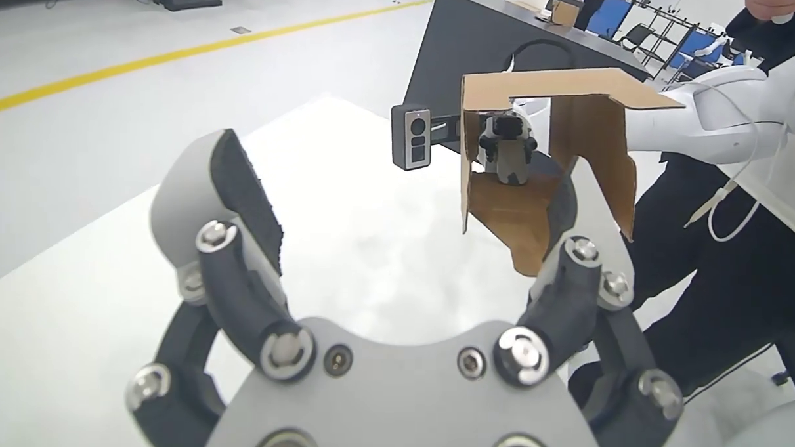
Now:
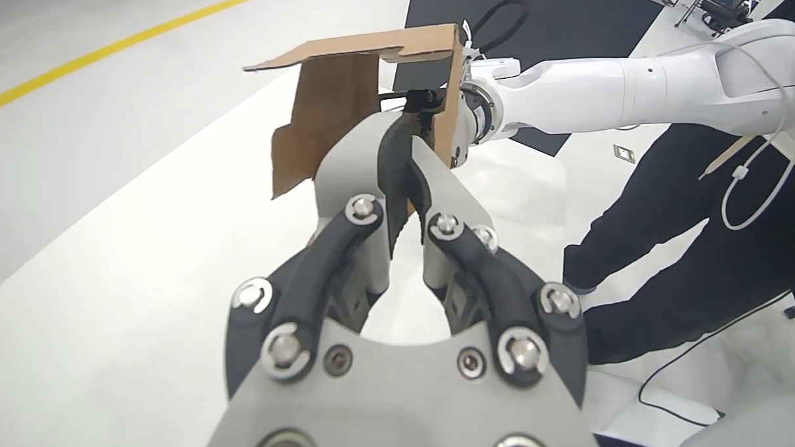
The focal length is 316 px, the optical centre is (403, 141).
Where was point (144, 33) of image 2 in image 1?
[155, 58]
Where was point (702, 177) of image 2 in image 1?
[687, 225]
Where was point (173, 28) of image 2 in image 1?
[184, 56]
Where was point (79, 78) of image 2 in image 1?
[84, 92]
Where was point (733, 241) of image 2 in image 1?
[722, 287]
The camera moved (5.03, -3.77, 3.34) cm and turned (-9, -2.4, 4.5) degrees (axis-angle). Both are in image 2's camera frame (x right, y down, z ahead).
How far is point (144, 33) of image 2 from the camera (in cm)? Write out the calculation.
In image 1: (155, 58)
Lens distortion: too large to triangulate
Depth by eye ≈ 173.0 cm
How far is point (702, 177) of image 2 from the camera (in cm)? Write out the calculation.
In image 1: (687, 225)
Lens distortion: too large to triangulate
Depth by eye ≈ 57.0 cm
